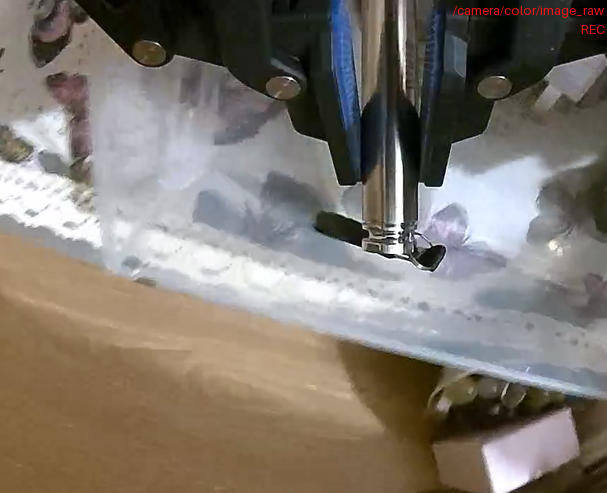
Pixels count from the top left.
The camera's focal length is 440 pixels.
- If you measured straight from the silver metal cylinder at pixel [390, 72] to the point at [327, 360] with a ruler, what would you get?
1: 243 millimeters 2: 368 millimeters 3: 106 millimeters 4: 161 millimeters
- 1
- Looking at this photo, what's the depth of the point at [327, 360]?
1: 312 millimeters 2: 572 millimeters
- 1
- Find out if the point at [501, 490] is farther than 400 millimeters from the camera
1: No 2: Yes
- 1
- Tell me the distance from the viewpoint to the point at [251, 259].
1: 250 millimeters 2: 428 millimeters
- 1
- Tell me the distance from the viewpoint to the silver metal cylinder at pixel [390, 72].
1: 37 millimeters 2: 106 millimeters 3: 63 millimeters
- 2
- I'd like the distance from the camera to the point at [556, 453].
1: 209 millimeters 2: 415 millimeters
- 1
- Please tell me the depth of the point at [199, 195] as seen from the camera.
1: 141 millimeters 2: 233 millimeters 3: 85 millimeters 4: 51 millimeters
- 2
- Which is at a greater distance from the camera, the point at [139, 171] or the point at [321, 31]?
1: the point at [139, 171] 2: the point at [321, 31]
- 1
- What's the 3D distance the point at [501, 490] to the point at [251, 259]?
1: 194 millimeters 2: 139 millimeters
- 1
